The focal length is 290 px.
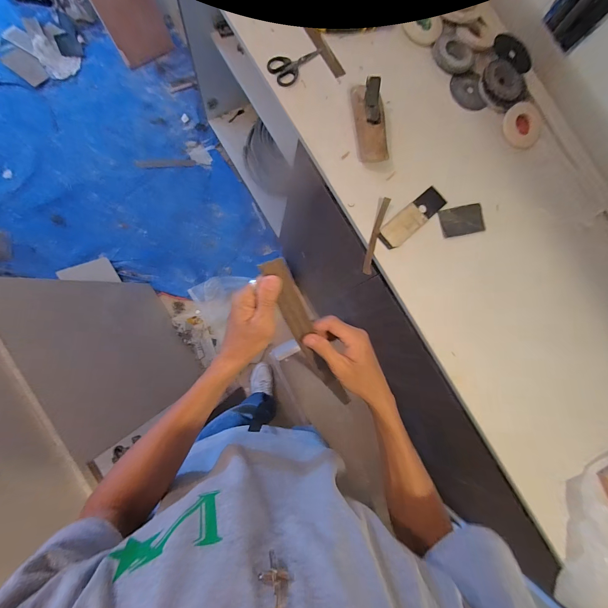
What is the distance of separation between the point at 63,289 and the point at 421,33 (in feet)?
3.91

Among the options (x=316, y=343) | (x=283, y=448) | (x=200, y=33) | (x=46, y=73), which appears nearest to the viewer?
(x=316, y=343)

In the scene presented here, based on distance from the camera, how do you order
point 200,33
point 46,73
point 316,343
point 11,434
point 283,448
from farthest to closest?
point 46,73, point 200,33, point 11,434, point 283,448, point 316,343

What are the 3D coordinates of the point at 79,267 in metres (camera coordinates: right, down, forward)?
(-0.980, -0.159, 1.248)

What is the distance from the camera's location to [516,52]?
0.65m

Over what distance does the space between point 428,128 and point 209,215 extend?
3.723 feet

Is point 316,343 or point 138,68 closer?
point 316,343

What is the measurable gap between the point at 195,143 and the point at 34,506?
157.9 cm

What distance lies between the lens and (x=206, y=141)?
60.18 inches

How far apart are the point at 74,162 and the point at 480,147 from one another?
1.75 m

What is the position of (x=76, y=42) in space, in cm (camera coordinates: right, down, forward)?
(-123.0, -140.9, 154.3)

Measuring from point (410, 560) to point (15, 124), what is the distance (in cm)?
217.3

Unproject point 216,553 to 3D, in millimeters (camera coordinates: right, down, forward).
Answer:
(-60, 172, 197)

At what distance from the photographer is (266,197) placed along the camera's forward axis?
1447 millimetres

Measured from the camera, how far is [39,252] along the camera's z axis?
4.388 feet

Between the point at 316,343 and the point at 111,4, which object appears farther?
the point at 111,4

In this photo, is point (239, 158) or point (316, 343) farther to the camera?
point (239, 158)

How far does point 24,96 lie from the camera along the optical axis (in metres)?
1.44

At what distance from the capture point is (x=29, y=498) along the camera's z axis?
1.887 feet

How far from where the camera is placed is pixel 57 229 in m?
1.38

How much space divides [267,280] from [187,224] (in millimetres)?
1315

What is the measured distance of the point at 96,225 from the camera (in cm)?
139.3

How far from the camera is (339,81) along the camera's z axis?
0.62 m
